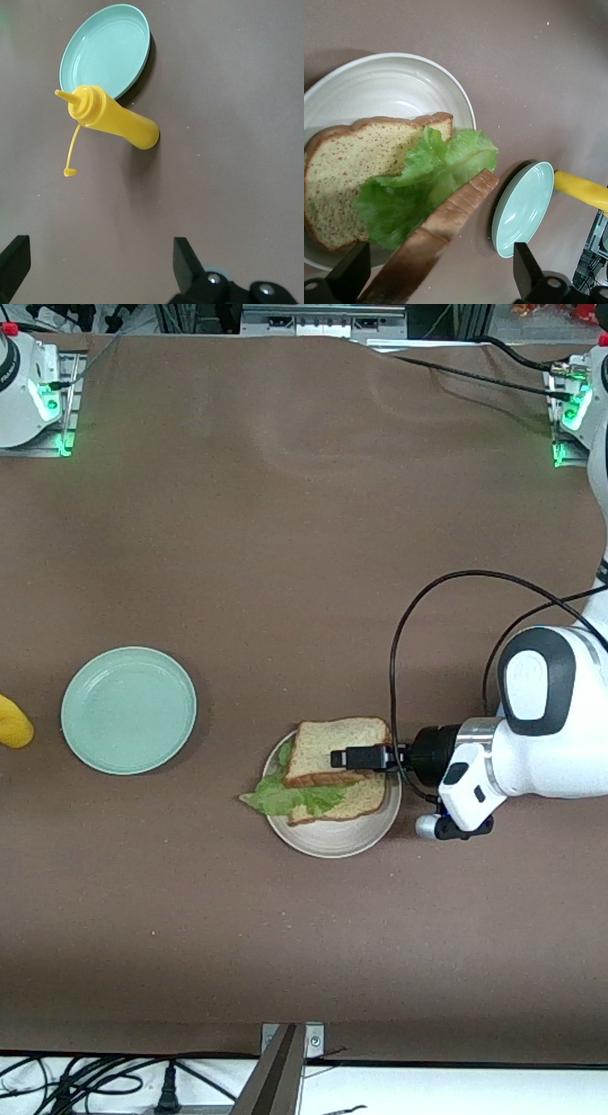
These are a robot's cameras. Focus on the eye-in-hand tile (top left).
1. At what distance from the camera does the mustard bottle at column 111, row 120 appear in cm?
27.5
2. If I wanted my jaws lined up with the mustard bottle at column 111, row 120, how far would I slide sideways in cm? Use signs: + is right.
0.3
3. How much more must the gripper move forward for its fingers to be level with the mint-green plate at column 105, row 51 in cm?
32.0
